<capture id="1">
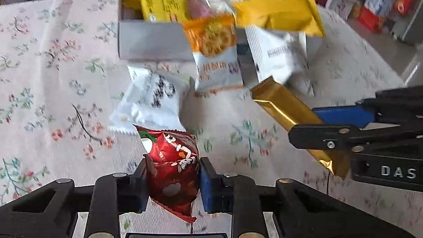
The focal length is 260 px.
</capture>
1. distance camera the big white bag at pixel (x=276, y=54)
235 mm.
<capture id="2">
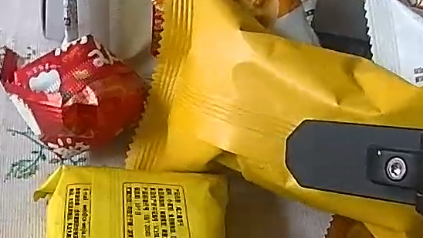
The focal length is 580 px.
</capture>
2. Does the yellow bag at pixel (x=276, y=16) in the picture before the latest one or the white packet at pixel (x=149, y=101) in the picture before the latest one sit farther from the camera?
The yellow bag.
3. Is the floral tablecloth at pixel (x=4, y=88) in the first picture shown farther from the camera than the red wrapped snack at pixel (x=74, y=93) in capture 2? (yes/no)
Yes.
